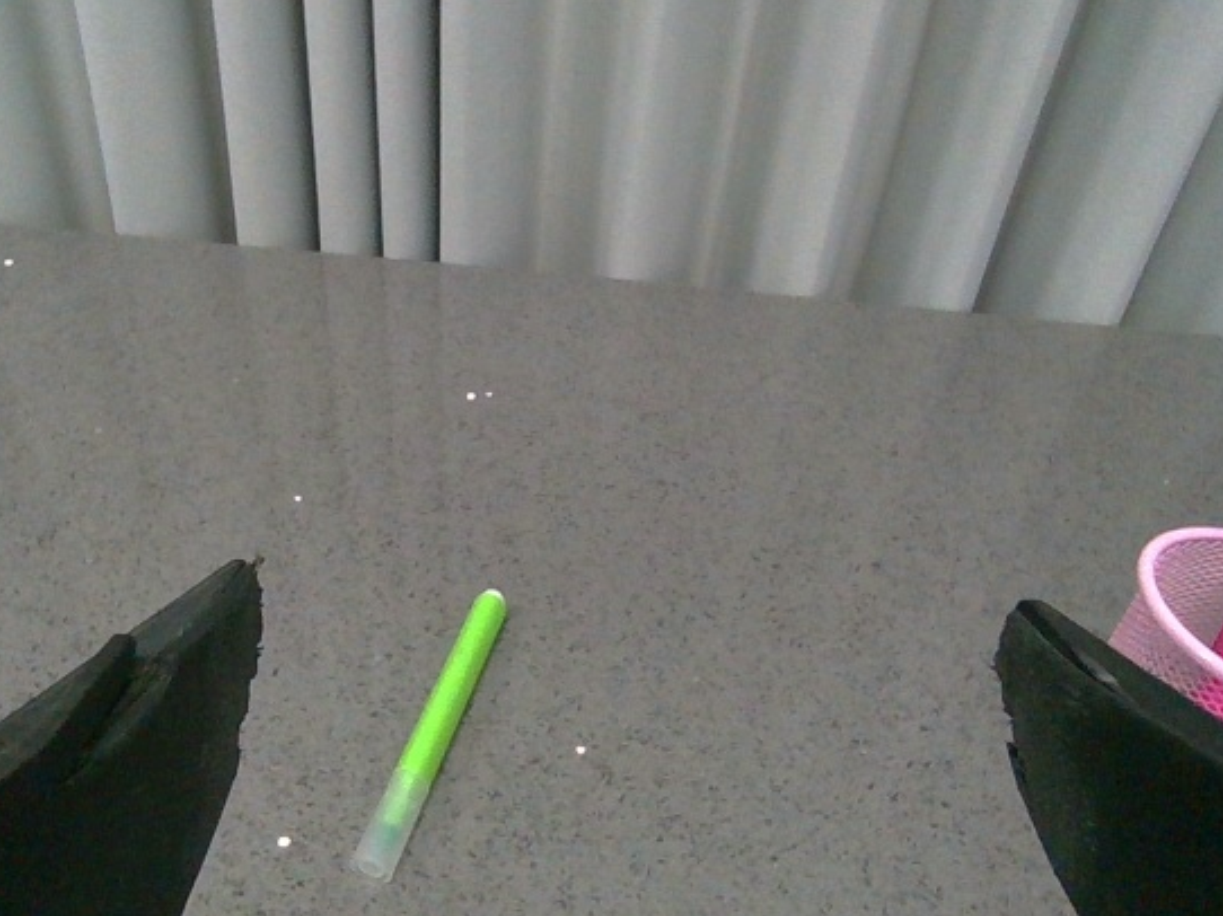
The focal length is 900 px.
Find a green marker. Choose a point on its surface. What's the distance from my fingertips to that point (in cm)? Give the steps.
Where the fingertips would meet: pixel (624, 598), depth ~ 10.2 cm
Green marker: pixel (382, 844), depth ~ 31.5 cm
Ahead = object depth - fingertip depth = 31.5 - 10.2 = 21.3 cm
Right of the fingertips ~ -6.6 cm
Down from the fingertips ~ 13.2 cm
Straight-line distance = sqrt(ahead**2 + right**2 + down**2) = sqrt(21.3**2 + (-6.6)**2 + 13.2**2) = 25.9 cm
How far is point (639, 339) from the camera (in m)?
0.641
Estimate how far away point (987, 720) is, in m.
0.373
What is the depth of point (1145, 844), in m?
0.078
